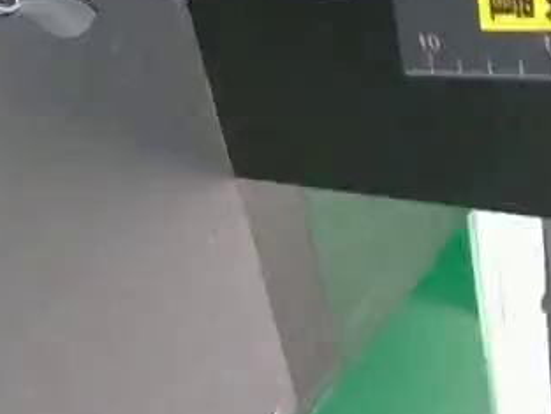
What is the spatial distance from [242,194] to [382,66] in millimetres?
111

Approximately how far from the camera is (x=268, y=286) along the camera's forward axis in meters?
0.38

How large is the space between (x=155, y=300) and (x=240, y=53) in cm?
10.7

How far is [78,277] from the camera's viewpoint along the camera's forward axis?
10.77 inches

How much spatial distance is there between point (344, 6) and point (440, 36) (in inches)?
1.41

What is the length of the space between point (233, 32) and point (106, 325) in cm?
12.5

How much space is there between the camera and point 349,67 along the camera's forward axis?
0.28 metres

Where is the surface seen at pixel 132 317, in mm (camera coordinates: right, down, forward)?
(-58, 45, 300)

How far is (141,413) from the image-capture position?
1.019 ft

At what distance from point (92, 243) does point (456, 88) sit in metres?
0.14

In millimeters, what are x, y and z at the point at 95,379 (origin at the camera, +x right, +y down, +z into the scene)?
(-69, 66, 286)

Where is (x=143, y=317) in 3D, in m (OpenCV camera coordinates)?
(-0.055, 0.045, 0.306)

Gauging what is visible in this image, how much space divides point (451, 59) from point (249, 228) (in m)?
0.14

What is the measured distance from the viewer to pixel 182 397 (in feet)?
1.09

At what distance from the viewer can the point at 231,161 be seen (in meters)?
0.34

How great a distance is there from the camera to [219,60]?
311 millimetres

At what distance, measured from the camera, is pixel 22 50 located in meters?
0.24

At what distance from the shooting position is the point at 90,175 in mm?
273
